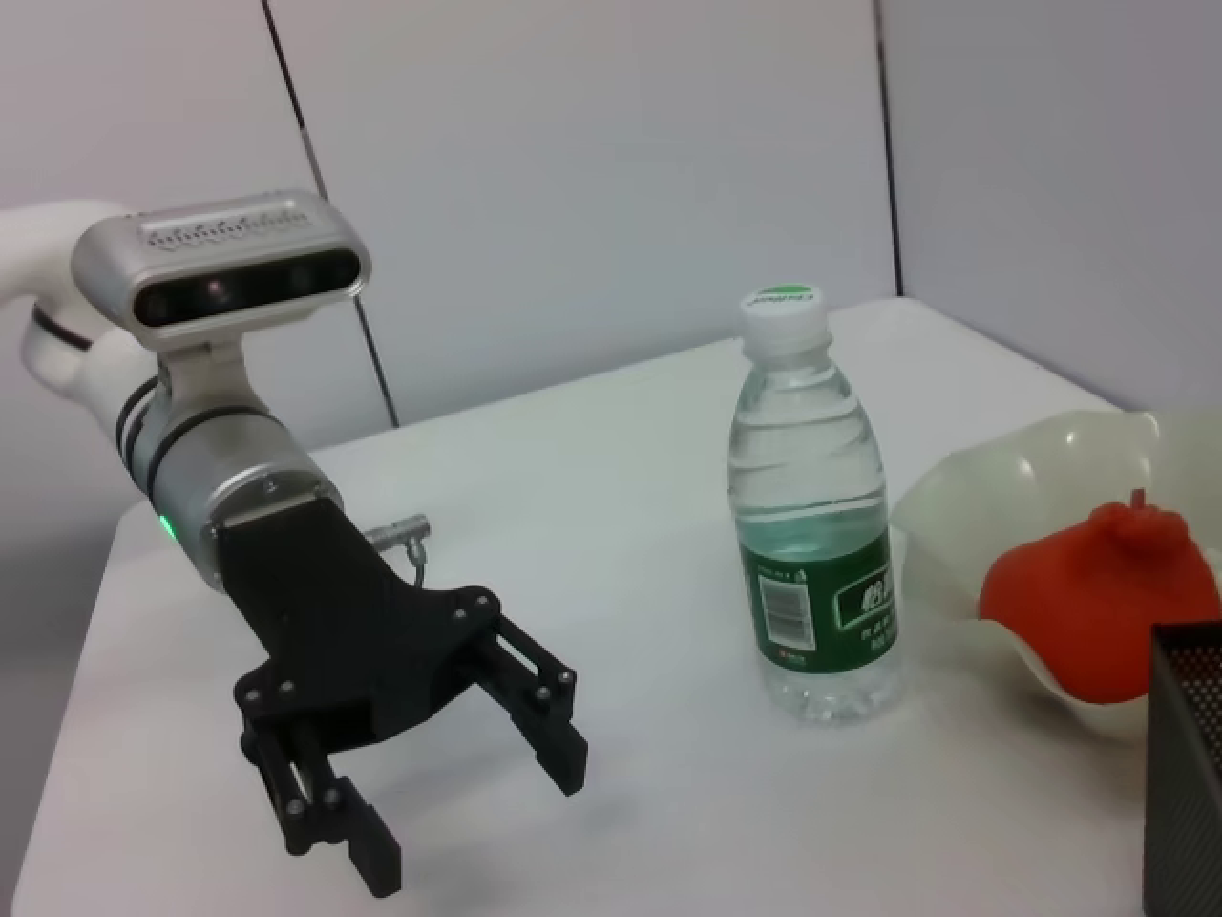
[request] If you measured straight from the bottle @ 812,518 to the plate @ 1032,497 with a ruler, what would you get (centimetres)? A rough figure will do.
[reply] 17 centimetres
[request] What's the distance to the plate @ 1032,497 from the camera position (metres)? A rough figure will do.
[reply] 0.55 metres
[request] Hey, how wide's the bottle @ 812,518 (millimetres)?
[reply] 59 millimetres
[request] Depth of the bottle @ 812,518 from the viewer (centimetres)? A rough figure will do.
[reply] 44 centimetres
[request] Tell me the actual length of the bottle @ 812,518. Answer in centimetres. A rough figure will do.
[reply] 18 centimetres
